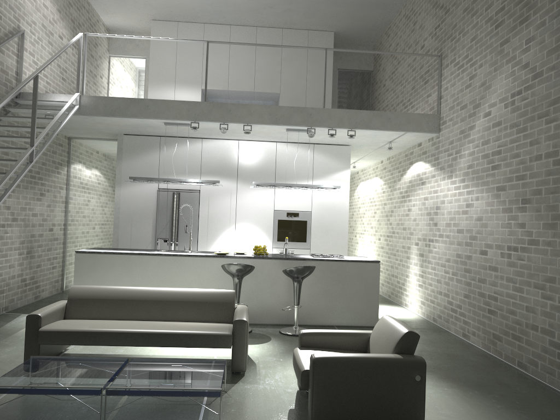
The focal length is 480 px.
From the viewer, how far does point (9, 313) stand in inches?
281

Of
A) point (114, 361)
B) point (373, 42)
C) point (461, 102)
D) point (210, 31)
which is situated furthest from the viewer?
point (373, 42)

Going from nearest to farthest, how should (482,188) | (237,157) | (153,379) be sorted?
(153,379), (482,188), (237,157)

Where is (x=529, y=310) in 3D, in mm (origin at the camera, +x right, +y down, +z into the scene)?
(2607, 1054, 5065)

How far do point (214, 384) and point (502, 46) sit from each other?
5063 mm

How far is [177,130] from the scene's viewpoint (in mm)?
7707

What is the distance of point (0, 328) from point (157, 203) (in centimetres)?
338

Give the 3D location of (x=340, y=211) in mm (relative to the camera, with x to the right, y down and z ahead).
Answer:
(1138, 36, 9054)

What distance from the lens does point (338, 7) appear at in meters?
10.1

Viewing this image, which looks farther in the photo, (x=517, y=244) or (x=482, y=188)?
(x=482, y=188)

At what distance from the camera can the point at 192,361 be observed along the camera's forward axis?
4182 mm

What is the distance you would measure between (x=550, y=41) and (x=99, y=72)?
30.7ft

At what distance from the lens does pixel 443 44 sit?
7663mm

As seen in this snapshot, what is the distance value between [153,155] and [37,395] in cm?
553

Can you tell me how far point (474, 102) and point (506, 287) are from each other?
2.53 meters

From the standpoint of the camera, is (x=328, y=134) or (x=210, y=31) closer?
(x=328, y=134)

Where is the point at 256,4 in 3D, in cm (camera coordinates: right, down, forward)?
(-48, -427, 1005)

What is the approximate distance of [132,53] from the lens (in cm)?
1178

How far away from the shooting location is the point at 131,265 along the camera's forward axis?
6921 mm

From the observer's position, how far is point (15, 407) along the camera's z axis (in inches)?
145

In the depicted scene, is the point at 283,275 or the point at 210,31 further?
the point at 210,31

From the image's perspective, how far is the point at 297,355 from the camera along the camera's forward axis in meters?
3.95

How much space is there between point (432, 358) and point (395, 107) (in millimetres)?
6033
